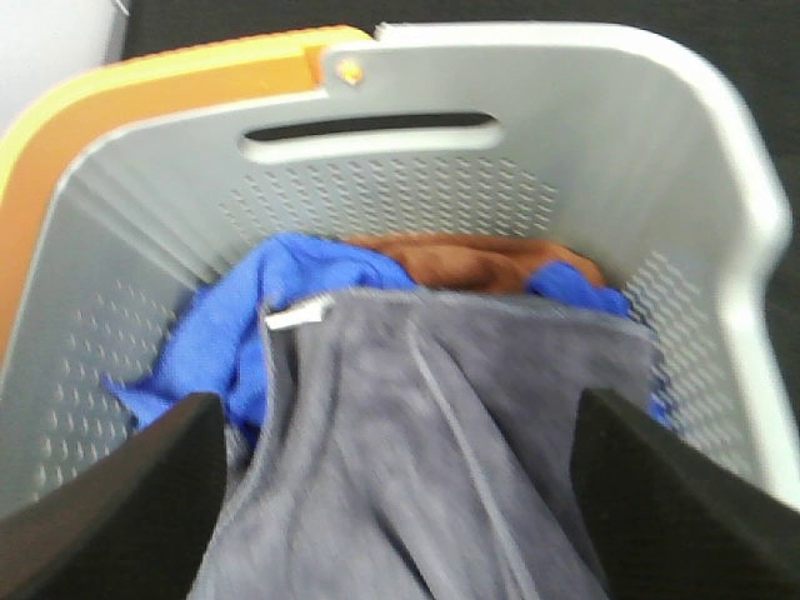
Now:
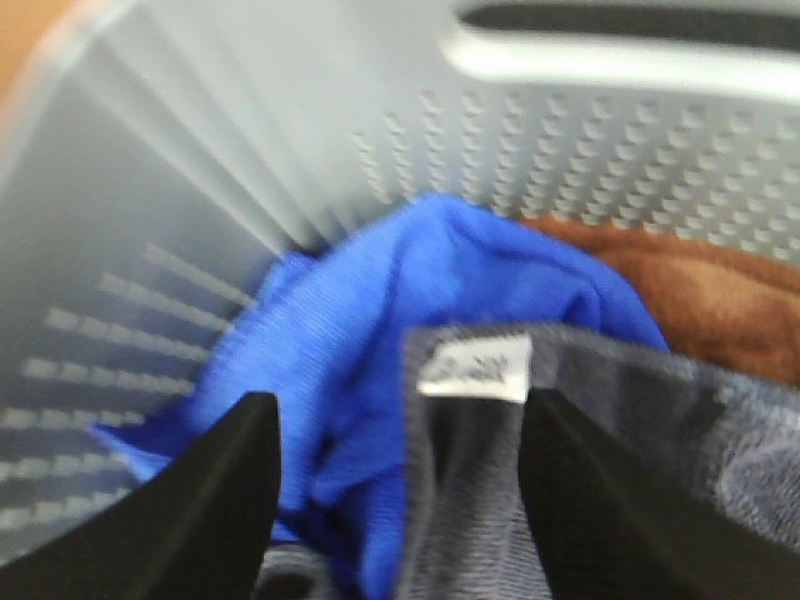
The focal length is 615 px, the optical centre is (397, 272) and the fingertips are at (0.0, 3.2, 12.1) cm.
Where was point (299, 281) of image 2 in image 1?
[205, 296]
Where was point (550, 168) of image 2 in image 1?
[334, 205]
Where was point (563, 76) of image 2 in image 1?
[307, 157]
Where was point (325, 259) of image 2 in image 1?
[219, 282]
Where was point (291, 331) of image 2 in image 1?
[204, 322]
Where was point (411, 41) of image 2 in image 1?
[225, 152]
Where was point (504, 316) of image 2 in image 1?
[323, 290]
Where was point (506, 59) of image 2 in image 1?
[277, 153]
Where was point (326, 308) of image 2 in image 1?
[223, 306]
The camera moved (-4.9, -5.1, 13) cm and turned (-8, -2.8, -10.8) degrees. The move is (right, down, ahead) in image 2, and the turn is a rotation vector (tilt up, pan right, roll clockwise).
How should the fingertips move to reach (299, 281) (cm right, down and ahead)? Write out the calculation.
Same point in image 1: (205, 296)
Lens distortion: small
Corrected for the turn = (205, 296) rotated by (8, 2.8, 10.8) degrees = (243, 177)
Shift in y = 177 - 281 = -104 px
Pixels from centre = 177 - 272 = -95 px
Depth = (focal length · move down - pixels from centre · move ahead) / shift = (615 · (-5.1) - (-95) · 13) / (-104) = (-3136.5 - (-1235)) / (-104) = -1901.5 / (-104) = 18.3 cm
Right of the camera = (x - centre x) · depth / focal length = (299 - 397) · 18.3 / 615 = -2.9 cm
Down from the camera = (y - centre y) · depth / focal length = (281 - 272) · 18.3 / 615 = 0.3 cm
Offset = (right, down, depth) - fingertips = (-2.9, 0.3, 18.3) - (0.0, 3.2, 12.1) = (-2.9, -2.9, 6.2) cm
Would closing now pinch that exact spot? no
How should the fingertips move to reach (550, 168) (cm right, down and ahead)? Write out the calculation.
Same point in image 1: (334, 205)
Lens distortion: small
Corrected for the turn = (334, 205) rotated by (8, 2.8, 10.8) degrees = (385, 109)
Shift in x = 385 - 550 = -165 px
Pixels from centre = 385 - 397 = -12 px
Depth = (focal length · move right - pixels from centre · move ahead) / shift = (615 · (-4.9) - (-12) · 13) / (-165) = (-3013.5 - (-156)) / (-165) = -2857.5 / (-165) = 17.3 cm
Right of the camera = (x - centre x) · depth / focal length = (550 - 397) · 17.3 / 615 = 4.3 cm
Down from the camera = (y - centre y) · depth / focal length = (168 - 272) · 17.3 / 615 = -2.9 cm
Offset = (right, down, depth) - fingertips = (4.3, -2.9, 17.3) - (0.0, 3.2, 12.1) = (4.3, -6.1, 5.2) cm
Would closing now pinch that exact spot? no
